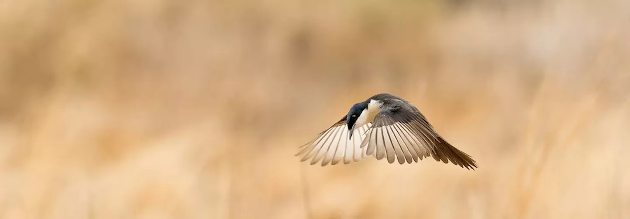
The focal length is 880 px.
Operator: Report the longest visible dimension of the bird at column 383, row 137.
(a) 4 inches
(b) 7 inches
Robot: (b) 7 inches
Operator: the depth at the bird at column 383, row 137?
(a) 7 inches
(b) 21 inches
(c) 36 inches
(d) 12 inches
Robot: (c) 36 inches
